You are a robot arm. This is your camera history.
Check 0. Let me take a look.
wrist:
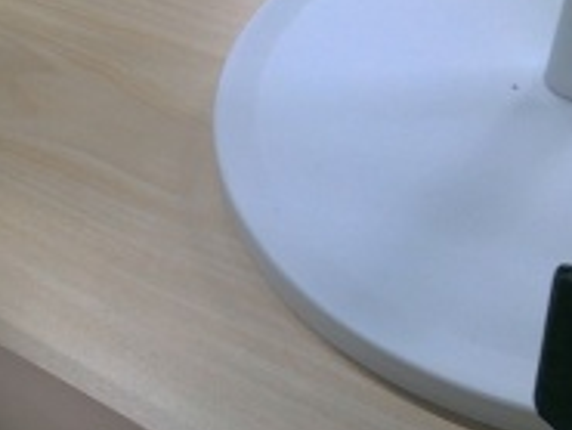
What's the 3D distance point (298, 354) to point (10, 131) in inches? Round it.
Roughly 5 inches in a straight line.
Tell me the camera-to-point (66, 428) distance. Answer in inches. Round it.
Looks like 6 inches.
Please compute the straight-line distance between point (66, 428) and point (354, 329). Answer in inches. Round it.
Roughly 3 inches in a straight line.
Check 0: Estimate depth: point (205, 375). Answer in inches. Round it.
Roughly 6 inches from the viewpoint.
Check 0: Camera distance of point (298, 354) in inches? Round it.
6 inches or so.
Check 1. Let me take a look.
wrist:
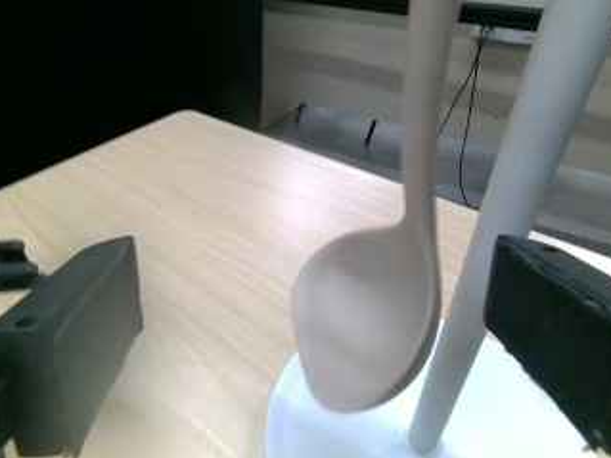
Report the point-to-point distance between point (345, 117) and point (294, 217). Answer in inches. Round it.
About 74 inches.
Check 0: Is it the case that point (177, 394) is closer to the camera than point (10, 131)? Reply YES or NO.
YES
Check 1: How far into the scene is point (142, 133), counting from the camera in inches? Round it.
Looks like 26 inches.
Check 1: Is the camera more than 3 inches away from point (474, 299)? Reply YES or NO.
YES
